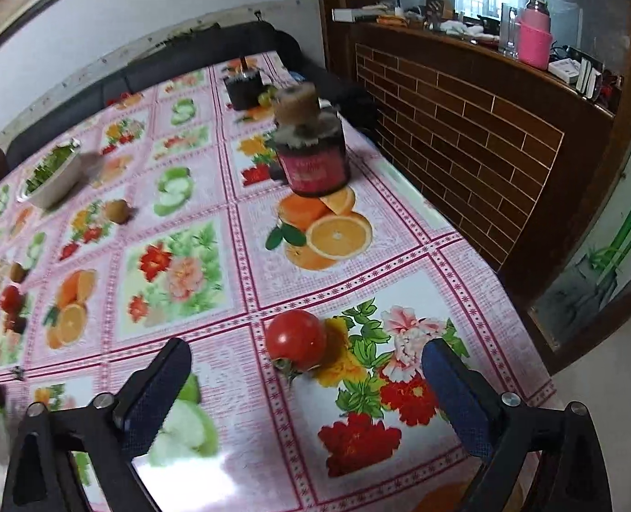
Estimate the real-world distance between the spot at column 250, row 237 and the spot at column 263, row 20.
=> 1.549 m
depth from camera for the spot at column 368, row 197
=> 0.224 m
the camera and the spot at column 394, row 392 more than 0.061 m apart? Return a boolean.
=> True
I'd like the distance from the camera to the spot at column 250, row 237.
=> 0.220 m
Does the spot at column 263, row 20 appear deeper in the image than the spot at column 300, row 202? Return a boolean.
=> True
